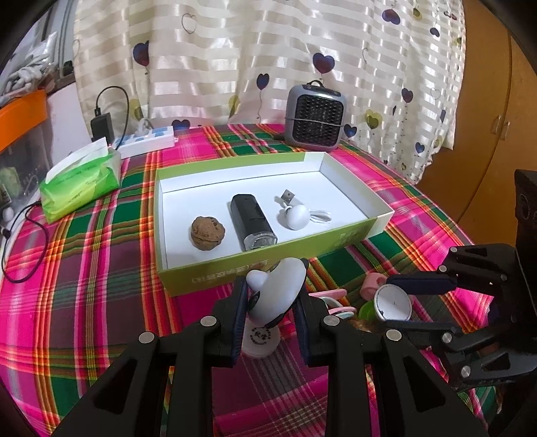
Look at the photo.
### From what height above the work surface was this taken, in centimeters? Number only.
14.5

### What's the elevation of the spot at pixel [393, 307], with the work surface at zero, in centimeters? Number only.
3.5

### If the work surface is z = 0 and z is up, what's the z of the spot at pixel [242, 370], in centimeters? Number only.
0.0

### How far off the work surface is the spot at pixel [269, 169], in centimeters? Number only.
1.6

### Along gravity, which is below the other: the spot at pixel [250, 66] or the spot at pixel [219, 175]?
spot at pixel [219, 175]

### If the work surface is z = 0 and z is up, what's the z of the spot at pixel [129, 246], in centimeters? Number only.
0.0

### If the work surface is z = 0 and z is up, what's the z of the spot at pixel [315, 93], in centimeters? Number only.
11.9

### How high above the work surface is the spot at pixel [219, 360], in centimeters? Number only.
6.2

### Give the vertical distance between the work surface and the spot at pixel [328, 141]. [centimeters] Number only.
2.7

